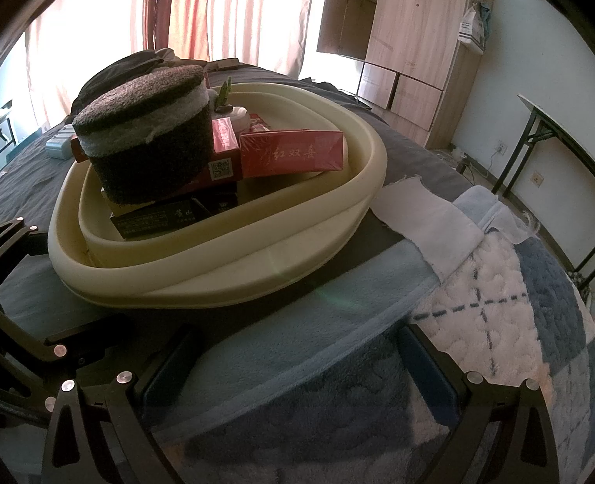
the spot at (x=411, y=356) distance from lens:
97 millimeters
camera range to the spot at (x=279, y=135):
128 millimeters
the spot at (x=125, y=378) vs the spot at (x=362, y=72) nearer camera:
the spot at (x=125, y=378)
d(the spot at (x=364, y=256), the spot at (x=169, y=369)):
132 millimeters
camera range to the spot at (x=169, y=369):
77 millimeters
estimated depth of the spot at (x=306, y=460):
78 millimeters
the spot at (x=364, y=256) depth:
159 millimeters
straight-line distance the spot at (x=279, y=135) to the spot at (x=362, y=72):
1916 millimeters
